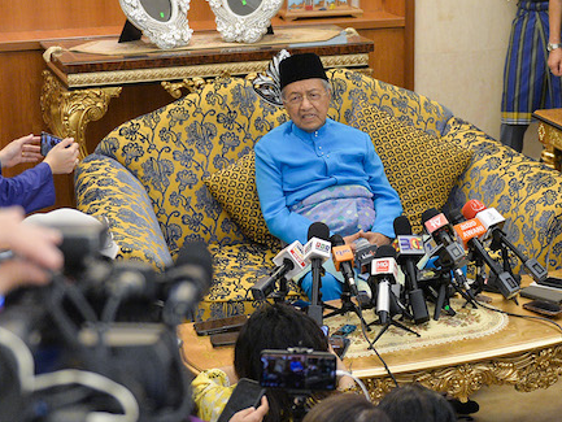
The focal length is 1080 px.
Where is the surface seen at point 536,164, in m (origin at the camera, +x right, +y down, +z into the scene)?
(0.99, -0.18, 4.12)

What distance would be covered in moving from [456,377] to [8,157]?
4.77ft

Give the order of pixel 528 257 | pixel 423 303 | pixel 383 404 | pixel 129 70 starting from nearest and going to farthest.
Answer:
pixel 383 404
pixel 423 303
pixel 528 257
pixel 129 70

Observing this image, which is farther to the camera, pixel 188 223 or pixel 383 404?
pixel 188 223

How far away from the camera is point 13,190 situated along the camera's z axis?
130 inches

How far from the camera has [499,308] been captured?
325 centimetres

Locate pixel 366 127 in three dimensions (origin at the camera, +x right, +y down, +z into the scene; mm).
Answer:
(340, -329, 4294)

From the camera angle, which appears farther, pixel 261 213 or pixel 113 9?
pixel 113 9

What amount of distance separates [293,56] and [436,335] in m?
1.28

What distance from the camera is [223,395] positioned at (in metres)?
2.39

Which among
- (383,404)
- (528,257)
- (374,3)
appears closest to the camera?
(383,404)

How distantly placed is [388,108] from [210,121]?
0.73m

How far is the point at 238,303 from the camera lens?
3517mm

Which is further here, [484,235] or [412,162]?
[412,162]

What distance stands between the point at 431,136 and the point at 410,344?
148cm

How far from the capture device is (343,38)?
5030 mm

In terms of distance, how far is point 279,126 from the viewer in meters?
4.03

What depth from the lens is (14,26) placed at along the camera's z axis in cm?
524

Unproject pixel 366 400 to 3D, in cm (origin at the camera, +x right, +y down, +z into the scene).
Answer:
(13, 30, 168)

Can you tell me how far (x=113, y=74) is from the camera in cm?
472

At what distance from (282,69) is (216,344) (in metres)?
1.21

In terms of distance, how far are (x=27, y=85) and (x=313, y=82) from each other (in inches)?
70.7

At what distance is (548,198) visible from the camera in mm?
3808
